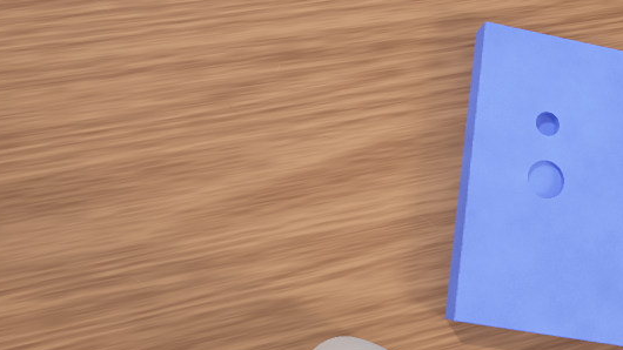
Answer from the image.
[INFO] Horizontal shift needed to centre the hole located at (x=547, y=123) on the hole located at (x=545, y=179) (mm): 35
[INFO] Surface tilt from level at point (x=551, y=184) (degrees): 0
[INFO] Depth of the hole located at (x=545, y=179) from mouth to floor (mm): 3
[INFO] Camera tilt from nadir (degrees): 11
